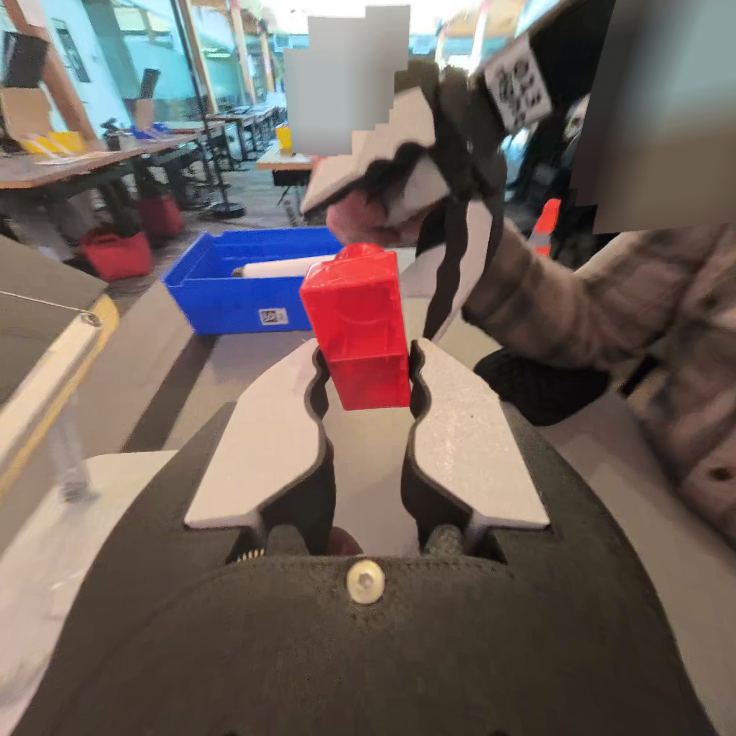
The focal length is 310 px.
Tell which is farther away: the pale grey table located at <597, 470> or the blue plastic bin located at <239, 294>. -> blue plastic bin
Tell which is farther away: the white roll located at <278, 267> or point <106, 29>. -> point <106, 29>
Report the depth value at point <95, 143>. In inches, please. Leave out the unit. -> 97.4
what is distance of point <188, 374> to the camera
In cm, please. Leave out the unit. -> 43.6
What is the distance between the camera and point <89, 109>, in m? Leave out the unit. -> 4.361
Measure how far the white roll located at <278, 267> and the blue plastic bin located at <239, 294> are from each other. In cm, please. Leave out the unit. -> 11.2
